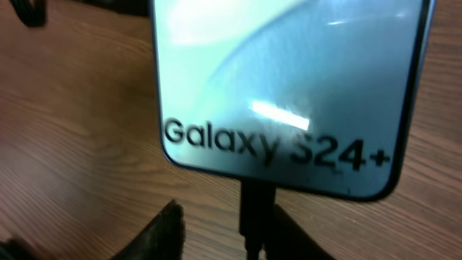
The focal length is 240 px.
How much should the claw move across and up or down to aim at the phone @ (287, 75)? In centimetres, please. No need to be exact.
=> 2 cm right, 6 cm up
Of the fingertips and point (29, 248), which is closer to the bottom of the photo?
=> point (29, 248)
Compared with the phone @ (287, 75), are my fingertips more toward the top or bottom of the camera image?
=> bottom
